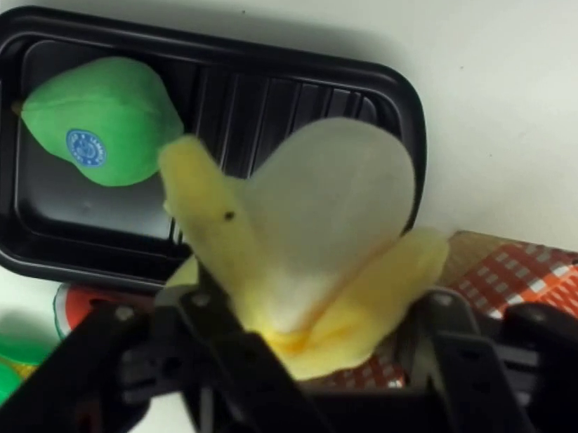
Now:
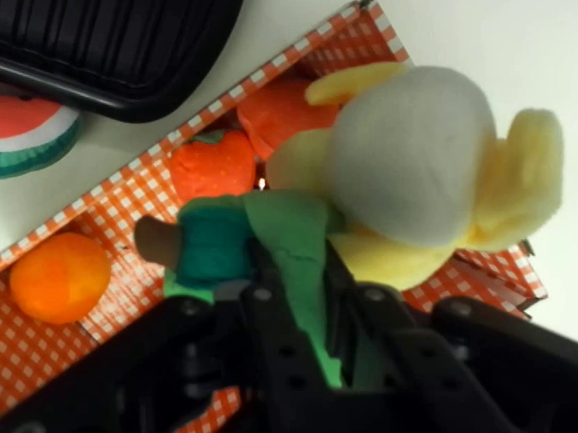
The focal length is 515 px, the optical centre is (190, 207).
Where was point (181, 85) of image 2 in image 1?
hidden
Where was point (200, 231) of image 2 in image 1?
moved
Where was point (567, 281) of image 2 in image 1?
out of view
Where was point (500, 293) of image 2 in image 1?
out of view
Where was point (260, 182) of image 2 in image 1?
hidden
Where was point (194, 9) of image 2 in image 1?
hidden
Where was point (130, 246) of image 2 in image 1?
hidden
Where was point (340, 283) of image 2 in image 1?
on the gripper
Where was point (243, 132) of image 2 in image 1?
hidden
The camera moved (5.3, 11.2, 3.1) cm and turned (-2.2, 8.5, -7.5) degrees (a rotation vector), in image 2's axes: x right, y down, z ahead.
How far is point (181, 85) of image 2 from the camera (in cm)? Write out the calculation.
In image 1: hidden, so can't triangulate
Depth ~ 28.2 cm
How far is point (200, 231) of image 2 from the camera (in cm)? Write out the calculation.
In image 1: it moved, so can't triangulate
Depth ~ 16.8 cm
